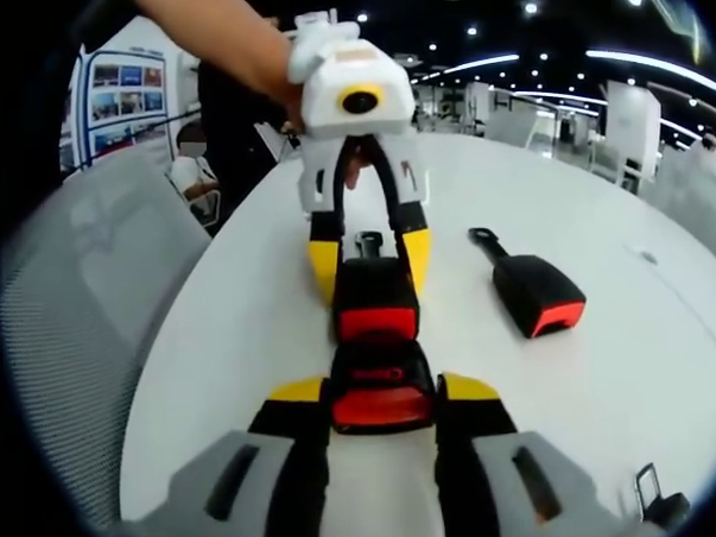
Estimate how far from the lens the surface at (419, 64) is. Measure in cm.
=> 439.6
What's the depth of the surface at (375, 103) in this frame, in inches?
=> 5.3
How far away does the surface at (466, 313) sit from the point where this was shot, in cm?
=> 16.2
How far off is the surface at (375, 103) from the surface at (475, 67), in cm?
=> 656.9
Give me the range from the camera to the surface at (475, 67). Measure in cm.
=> 393.6
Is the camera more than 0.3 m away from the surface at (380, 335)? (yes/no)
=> No.
